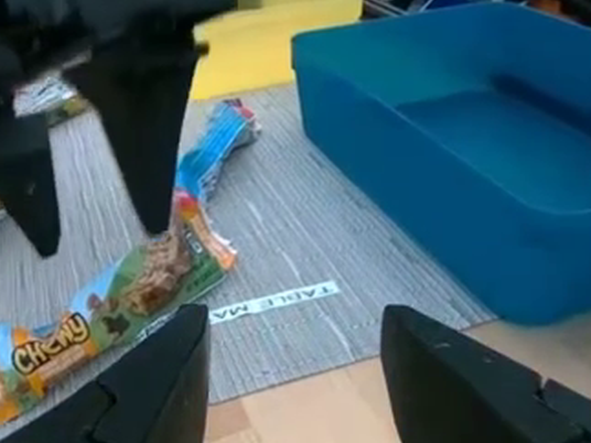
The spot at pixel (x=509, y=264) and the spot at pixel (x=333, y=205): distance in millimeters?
126
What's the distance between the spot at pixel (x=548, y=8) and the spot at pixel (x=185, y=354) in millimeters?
3052
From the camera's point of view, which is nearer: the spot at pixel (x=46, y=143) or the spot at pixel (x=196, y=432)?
spot at pixel (x=196, y=432)
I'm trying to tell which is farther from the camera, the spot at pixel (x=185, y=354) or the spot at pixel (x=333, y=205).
spot at pixel (x=333, y=205)
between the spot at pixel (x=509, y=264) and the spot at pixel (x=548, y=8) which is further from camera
spot at pixel (x=548, y=8)
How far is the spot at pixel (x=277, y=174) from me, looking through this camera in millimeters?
397
